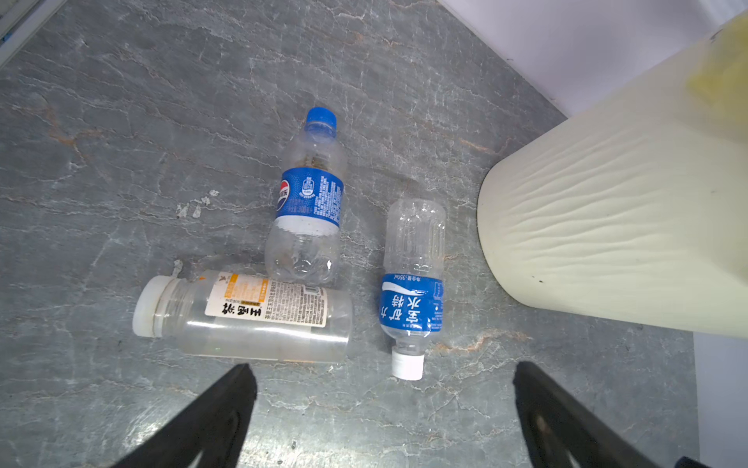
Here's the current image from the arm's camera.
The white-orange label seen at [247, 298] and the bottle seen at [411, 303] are 136 millimeters apart.
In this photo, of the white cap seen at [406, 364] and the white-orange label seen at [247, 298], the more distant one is the white cap.
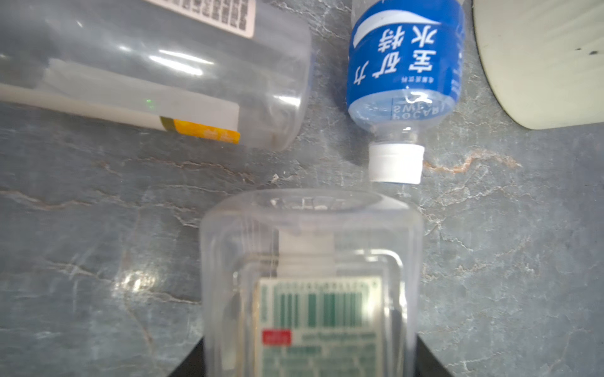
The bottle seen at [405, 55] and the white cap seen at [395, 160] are 49 millimeters apart.
